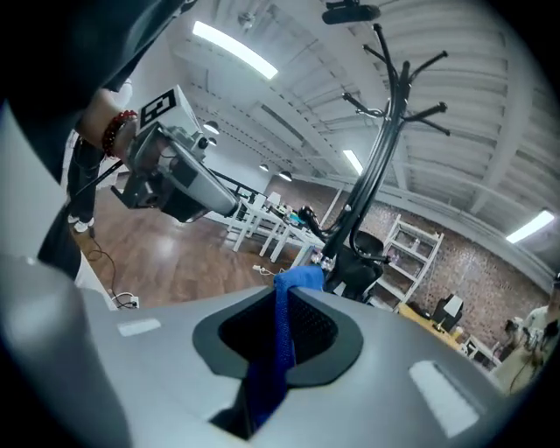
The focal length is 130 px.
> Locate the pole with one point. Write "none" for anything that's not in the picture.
(x=370, y=189)
